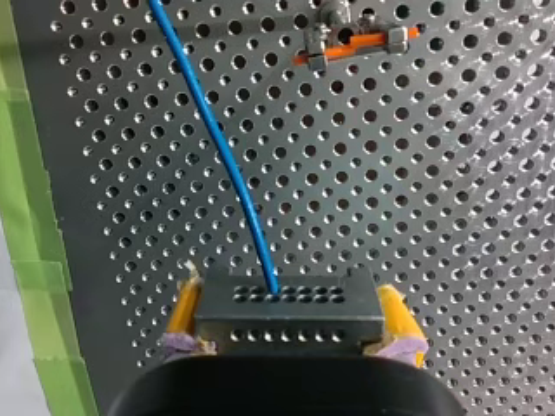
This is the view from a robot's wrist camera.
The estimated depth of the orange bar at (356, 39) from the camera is 16.7 cm.
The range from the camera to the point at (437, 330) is 39.7 cm.
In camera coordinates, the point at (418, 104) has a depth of 33.2 cm.
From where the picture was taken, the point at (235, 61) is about 33.3 cm away.
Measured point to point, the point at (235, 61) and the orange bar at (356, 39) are 17.8 cm apart.
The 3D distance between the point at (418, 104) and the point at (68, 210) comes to 25.3 cm.
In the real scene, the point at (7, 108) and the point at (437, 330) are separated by 34.4 cm, point to point.
